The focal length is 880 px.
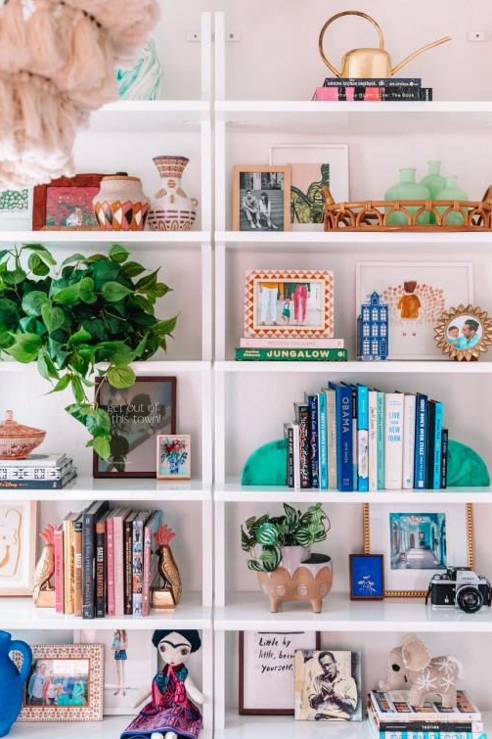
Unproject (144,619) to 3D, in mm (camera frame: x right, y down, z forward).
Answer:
(-274, 669, 2393)

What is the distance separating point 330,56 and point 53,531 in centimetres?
159

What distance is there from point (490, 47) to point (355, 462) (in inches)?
50.5

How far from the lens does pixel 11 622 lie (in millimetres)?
2385

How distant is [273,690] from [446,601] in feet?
1.82

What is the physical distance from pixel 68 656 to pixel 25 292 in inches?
41.5

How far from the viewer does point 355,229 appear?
2.38 metres

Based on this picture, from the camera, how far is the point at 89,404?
230 cm

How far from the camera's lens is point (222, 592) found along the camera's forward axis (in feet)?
8.09

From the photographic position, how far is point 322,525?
2.52m

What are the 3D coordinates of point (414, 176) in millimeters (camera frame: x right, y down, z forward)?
(475, -545, 2499)

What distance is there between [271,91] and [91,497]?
128 cm

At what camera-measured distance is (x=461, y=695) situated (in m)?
2.49

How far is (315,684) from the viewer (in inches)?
100

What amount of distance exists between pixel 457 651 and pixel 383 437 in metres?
0.72

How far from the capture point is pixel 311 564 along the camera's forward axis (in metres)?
2.46

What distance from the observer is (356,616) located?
2.44m

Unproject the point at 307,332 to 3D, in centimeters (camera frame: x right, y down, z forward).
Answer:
(17, -10, 244)
